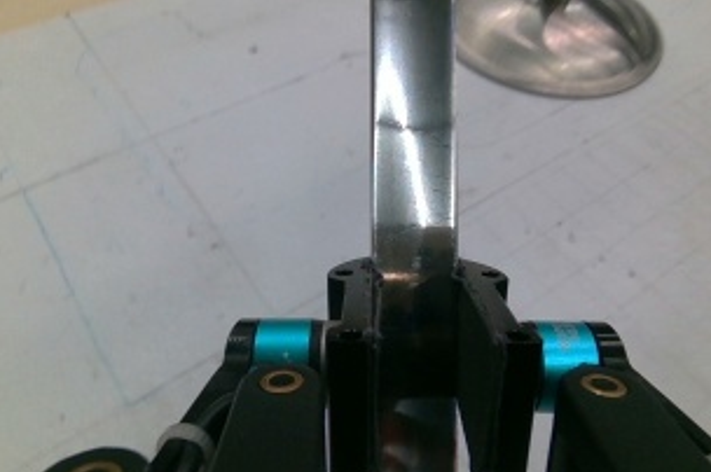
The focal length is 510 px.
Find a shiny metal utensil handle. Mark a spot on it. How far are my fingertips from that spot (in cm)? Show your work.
Where the fingertips would meet: pixel (408, 311), depth ≈ 11.4 cm
Shiny metal utensil handle: pixel (415, 199), depth ≈ 8.6 cm
Ahead = object depth - fingertip depth = 8.6 - 11.4 = -2.8 cm
Right of the fingertips ≈ -0.1 cm
Down from the fingertips ≈ -2.1 cm
Distance = √(ahead² + right² + down²) = √((-2.8)² + (-0.1)² + (-2.1)²) = 3.5 cm
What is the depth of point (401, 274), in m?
0.09
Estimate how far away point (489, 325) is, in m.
0.07
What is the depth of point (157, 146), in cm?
25.8
